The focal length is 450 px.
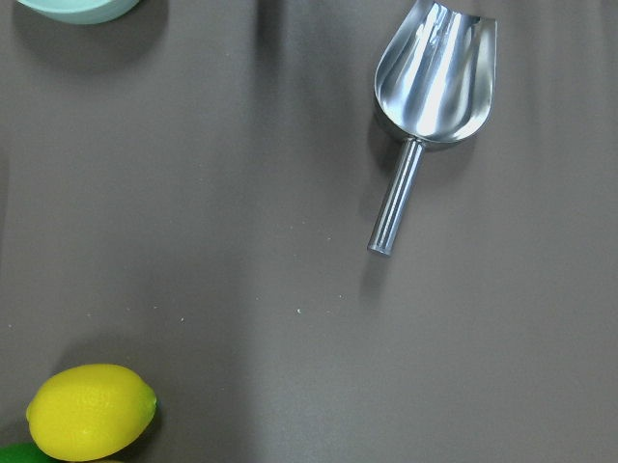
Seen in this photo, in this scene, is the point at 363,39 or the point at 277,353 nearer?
the point at 277,353

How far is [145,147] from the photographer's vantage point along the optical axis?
0.382 metres

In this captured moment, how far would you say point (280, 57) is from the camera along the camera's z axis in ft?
1.290

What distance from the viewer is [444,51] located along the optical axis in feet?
1.245

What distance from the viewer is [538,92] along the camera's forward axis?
0.398 meters

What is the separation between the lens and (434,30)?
382 millimetres

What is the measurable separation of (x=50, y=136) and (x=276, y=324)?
0.822 feet

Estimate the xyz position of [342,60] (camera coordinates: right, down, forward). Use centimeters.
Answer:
(2.8, -15.0, 39.5)

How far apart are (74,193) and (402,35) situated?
305 mm

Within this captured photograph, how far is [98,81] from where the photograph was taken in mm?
386

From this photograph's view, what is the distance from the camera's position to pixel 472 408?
0.374 meters

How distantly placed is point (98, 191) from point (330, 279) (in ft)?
0.689

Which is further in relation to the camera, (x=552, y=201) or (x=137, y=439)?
(x=552, y=201)

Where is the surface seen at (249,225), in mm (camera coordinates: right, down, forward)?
(-51, -4, 380)

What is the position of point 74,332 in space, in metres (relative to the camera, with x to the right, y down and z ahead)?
(-0.194, 0.085, 0.368)

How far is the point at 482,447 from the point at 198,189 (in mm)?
322

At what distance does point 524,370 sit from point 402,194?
18.9 cm

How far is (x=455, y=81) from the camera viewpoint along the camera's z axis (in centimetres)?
37.3

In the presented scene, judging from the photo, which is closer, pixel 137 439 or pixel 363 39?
pixel 137 439

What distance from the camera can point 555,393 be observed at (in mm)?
377

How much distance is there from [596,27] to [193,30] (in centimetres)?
36.4
